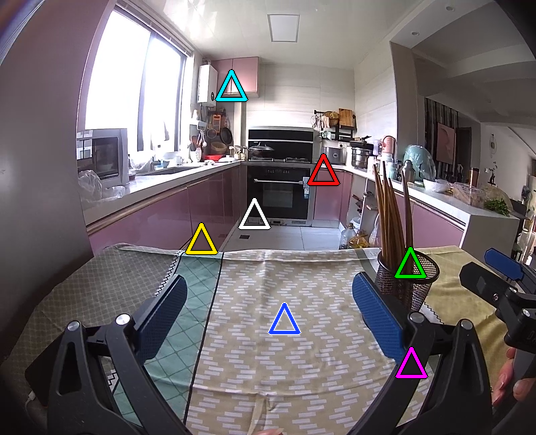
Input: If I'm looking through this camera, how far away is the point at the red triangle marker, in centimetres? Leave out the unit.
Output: 234.3
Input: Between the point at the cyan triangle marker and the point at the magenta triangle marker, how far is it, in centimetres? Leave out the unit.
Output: 298.9
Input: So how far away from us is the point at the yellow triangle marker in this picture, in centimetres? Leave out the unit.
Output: 135.0
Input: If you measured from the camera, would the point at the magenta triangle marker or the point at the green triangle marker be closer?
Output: point at the magenta triangle marker
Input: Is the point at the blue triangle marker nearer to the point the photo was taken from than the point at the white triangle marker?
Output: Yes
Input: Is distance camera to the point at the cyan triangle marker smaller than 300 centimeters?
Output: Yes
